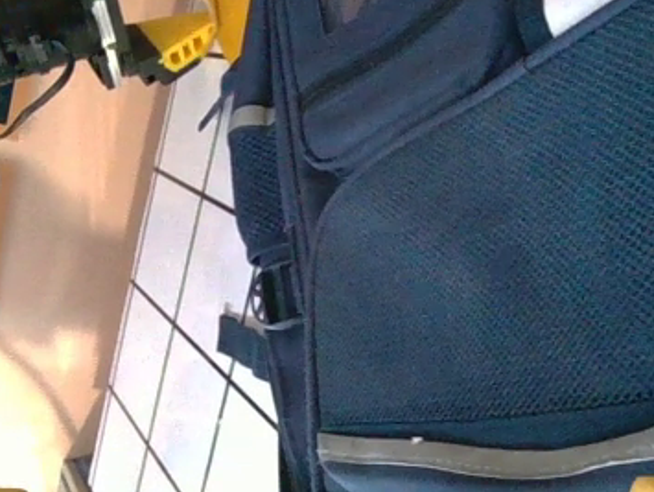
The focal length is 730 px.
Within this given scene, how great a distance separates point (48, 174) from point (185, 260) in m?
0.192

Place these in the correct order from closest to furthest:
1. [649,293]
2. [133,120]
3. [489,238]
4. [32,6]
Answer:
[649,293], [489,238], [32,6], [133,120]

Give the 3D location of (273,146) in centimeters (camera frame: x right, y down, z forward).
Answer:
(-2.6, -4.9, 35.9)

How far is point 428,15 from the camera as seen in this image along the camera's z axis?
0.272 metres

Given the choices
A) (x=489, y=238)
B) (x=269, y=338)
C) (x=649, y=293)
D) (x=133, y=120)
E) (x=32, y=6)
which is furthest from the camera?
(x=133, y=120)

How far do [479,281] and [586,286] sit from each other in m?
0.040

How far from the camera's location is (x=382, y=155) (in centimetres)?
26.1

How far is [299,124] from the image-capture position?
31.9cm

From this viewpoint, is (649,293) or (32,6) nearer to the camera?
(649,293)

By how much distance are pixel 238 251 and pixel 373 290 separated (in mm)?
227

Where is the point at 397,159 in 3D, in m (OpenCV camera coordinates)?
(0.024, -0.030, 0.256)

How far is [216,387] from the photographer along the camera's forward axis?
47.8cm

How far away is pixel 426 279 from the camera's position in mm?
235

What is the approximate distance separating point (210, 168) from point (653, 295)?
1.305 ft

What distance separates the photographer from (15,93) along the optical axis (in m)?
0.611

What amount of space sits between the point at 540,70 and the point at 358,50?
0.370 ft

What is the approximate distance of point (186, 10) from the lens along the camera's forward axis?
60.7 centimetres

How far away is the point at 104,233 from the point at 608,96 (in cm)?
57.9

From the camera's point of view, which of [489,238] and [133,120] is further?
[133,120]

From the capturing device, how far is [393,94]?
0.274 meters

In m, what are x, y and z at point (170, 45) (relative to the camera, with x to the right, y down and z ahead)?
(-0.111, -0.142, 0.512)

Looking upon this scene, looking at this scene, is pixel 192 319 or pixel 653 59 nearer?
pixel 653 59

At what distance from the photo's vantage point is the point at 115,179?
0.675 metres
